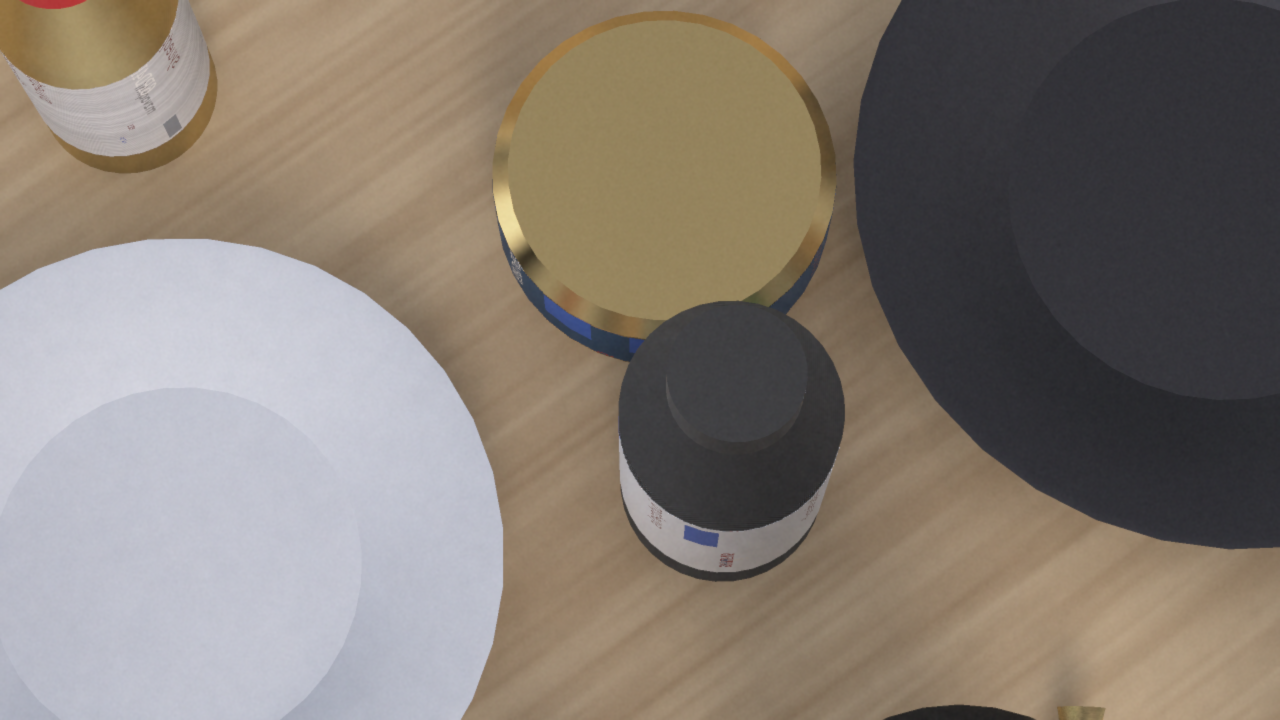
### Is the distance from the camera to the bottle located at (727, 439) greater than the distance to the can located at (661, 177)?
No

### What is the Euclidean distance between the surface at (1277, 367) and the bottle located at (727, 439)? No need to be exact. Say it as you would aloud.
Nineteen centimetres

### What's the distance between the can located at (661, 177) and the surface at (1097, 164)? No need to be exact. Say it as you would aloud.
Twelve centimetres

